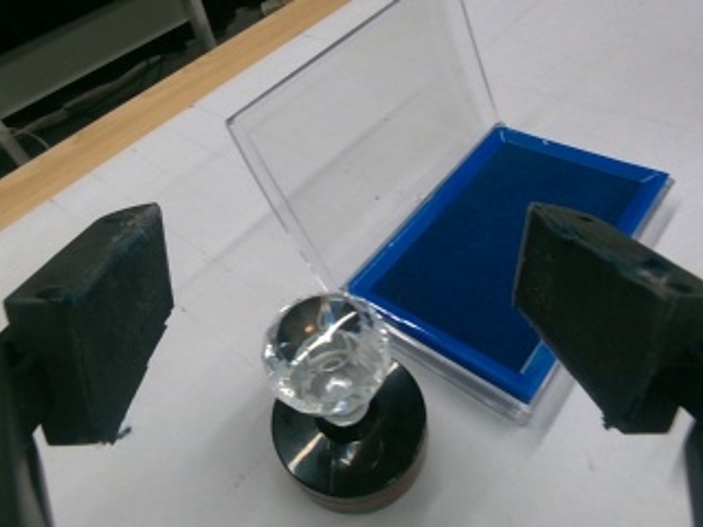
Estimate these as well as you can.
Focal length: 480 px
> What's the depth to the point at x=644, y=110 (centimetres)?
27.9 cm
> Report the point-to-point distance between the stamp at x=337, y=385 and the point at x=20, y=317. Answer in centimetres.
7.5 cm
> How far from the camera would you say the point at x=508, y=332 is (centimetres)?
18.3 cm
